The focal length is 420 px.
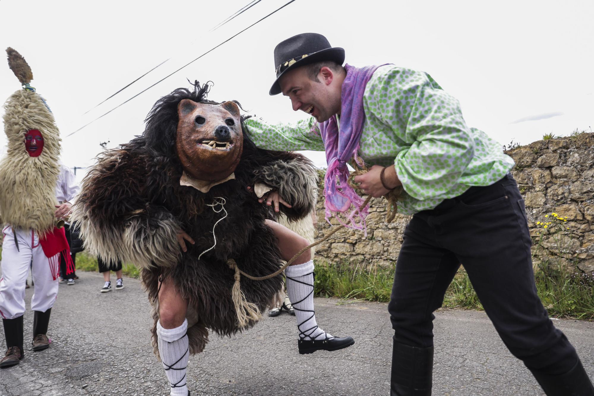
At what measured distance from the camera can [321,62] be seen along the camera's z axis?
76.9 inches

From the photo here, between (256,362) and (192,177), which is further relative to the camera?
(256,362)

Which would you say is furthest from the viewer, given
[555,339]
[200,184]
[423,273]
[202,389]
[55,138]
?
[55,138]

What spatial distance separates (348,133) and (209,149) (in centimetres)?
78

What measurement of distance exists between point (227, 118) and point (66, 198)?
9.51ft

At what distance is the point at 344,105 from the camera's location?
1.88m

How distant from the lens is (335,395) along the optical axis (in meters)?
2.57

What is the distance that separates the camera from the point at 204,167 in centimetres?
228

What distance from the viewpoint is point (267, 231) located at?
261cm

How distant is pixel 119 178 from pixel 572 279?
4.49 m

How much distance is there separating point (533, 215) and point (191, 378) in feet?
13.6

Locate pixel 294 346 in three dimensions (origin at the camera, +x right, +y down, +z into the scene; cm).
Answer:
(-2, 127, 361)

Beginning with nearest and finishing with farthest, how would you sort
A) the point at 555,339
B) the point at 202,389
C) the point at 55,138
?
the point at 555,339 → the point at 202,389 → the point at 55,138

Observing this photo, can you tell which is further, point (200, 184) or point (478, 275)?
point (200, 184)

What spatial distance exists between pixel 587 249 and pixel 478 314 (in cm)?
146

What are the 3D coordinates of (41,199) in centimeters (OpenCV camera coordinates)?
(-242, 1, 397)

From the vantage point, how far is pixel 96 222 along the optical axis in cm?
227

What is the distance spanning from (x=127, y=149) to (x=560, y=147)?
4.61 meters

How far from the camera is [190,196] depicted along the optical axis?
231 centimetres

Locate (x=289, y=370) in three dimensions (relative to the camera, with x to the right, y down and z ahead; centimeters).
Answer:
(-6, 125, 305)

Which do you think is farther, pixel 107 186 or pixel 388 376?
pixel 388 376

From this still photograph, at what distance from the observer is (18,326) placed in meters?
3.70

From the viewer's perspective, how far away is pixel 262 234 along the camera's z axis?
259cm
